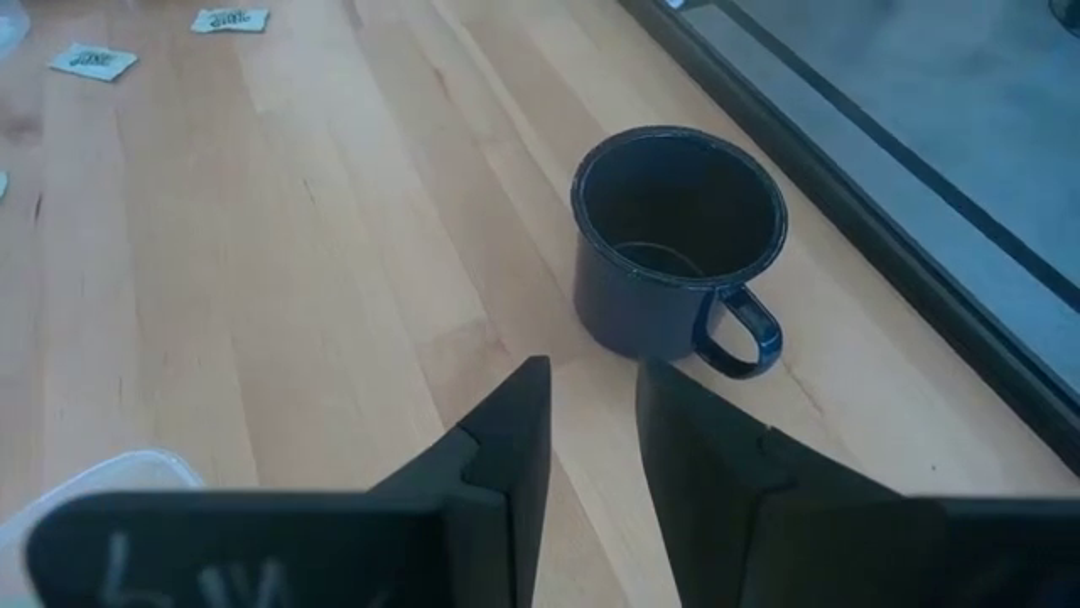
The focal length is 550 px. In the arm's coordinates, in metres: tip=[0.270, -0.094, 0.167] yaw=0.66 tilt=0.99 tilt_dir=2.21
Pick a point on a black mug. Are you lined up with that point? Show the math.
Black mug: pixel (677, 237)
Going straight down, the gripper lands at: (555, 573)
Error right in the image ≈ 0.076 m
Error up in the image ≈ 0.181 m
Image right, in the arm's axes = (cos(yaw), sin(yaw)) = (cos(0.66), sin(0.66)) = (0.790, 0.613)
Image up, in the arm's axes = (-sin(yaw), cos(yaw)) = (-0.613, 0.790)
Move = error right · image right + error up · image up = 0.076 · (0.790, 0.613) + 0.181 · (-0.613, 0.790) = (-0.051, 0.190) m
Target = tip + move = (0.270, -0.094) + (-0.051, 0.190) = (0.219, 0.096) m
Distance to move = √((-0.051)² + 0.190²) = 0.197 m
Lined up (within 0.02 m)? 0.197 ≥ 0.02, so no
